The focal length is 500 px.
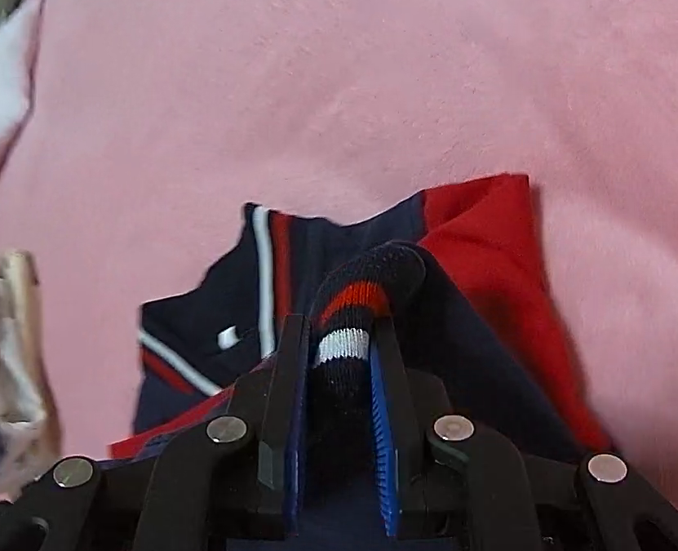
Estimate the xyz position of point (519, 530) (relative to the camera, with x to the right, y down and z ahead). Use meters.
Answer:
(0.023, 0.034, 0.057)

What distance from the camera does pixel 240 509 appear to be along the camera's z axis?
2.61 inches

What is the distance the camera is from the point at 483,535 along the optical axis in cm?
5.7

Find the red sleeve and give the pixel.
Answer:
[494,254]

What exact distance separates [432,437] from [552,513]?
24 mm

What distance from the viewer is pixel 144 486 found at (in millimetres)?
70

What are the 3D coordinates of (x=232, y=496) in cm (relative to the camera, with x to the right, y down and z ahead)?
(-1.5, 3.3, 6.8)

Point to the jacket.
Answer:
(232,320)

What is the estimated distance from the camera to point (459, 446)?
7.5 cm

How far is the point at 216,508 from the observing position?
0.065m

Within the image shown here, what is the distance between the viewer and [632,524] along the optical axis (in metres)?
0.056

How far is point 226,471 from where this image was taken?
7.2cm

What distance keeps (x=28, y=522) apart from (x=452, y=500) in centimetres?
6.2

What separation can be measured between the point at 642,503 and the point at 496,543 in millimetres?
25

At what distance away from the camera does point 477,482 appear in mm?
66

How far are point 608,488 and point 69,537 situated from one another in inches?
3.03
